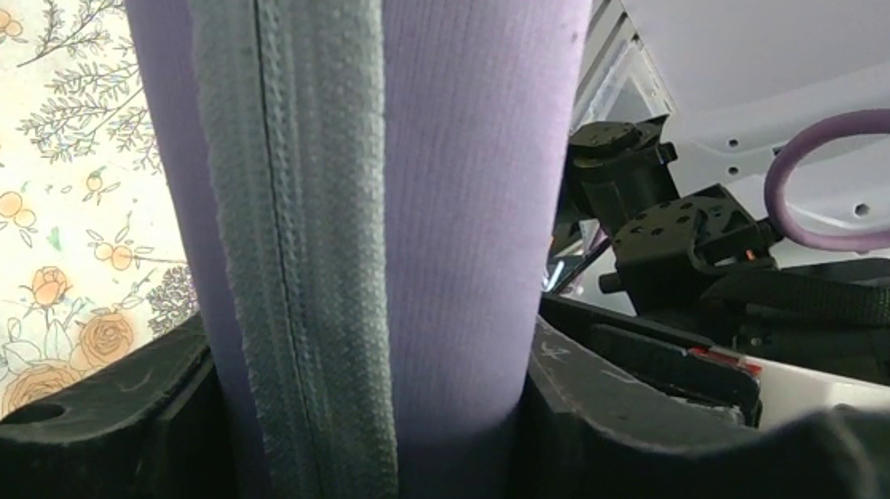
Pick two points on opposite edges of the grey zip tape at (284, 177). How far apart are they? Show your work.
True span ≈ 1.7 cm
Edge pixels: (218, 194), (383, 189)
Apparent span = √((383 - 218)² + (194 - 189)²) = 165 px
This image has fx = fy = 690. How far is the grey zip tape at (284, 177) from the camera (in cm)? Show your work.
Depth = focal length × true span / apparent span = 690 × 1.7 / 165 = 7.1 cm
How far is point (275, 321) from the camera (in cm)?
7.5
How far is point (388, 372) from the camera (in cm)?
7.7
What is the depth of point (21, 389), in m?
0.324
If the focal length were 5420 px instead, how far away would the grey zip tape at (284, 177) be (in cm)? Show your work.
Depth = focal length × true span / apparent span = 5420 × 1.7 / 165 = 55.8 cm
